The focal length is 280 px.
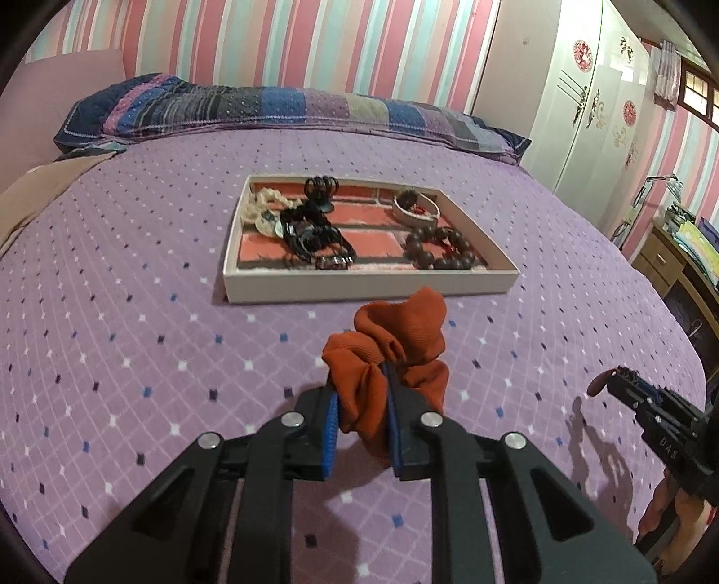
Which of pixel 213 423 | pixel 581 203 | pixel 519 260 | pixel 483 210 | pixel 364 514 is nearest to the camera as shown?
pixel 364 514

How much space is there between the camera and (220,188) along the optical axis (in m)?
0.409

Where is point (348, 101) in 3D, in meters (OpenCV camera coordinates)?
(-0.047, -0.746, 0.885)

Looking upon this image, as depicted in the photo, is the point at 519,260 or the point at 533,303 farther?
the point at 519,260

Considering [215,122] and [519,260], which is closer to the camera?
[519,260]

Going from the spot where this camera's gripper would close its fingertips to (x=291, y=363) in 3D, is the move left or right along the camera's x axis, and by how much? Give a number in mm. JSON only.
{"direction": "left", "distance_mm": 51}

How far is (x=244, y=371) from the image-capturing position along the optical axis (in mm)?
186

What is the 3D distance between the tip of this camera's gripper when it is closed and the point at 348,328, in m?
0.110

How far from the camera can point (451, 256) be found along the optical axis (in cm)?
35.4

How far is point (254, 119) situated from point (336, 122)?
30.2 centimetres

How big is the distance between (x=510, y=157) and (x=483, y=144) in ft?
0.627

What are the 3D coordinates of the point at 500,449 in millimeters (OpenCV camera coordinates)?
(39, 43, 62)

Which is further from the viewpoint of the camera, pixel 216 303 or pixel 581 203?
pixel 581 203

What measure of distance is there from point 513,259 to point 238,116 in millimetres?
964

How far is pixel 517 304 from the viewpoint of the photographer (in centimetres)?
31.4

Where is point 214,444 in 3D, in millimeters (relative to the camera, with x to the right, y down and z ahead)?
(-41, 42, 61)

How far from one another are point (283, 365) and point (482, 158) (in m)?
1.299

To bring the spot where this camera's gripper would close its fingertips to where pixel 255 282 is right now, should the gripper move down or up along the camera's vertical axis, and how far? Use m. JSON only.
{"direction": "up", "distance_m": 0.045}

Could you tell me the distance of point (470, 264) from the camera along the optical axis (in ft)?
1.091

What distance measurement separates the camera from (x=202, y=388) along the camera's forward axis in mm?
166

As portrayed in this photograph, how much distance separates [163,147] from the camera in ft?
1.954

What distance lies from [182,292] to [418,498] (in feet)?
0.863

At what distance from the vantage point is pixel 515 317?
292 millimetres

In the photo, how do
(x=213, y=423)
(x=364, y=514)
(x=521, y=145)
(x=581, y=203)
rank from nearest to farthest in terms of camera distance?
(x=364, y=514) → (x=213, y=423) → (x=521, y=145) → (x=581, y=203)

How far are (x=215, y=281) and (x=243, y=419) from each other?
147mm

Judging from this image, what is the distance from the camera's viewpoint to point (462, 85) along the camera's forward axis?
1374 mm

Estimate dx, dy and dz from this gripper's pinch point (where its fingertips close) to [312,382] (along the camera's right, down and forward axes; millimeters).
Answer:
(-34, 29, 61)
